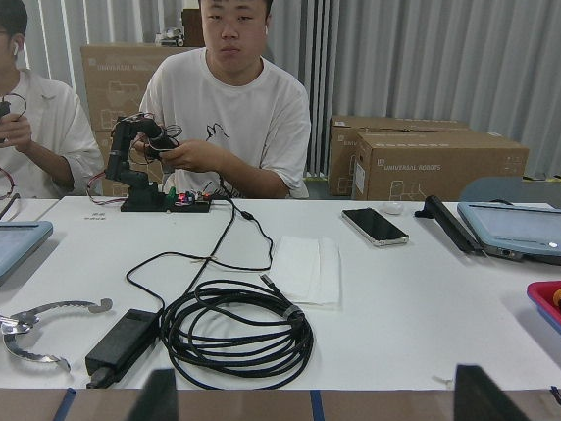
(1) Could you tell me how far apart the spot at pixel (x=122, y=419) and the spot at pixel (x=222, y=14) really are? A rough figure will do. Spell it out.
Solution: ninety-eight centimetres
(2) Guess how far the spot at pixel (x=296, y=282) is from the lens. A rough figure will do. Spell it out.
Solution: seventy-seven centimetres
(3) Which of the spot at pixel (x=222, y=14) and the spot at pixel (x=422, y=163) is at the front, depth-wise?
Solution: the spot at pixel (x=222, y=14)
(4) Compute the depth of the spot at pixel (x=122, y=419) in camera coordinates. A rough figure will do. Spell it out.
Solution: forty-two centimetres
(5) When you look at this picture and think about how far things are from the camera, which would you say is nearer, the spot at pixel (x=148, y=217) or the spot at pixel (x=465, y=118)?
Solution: the spot at pixel (x=148, y=217)
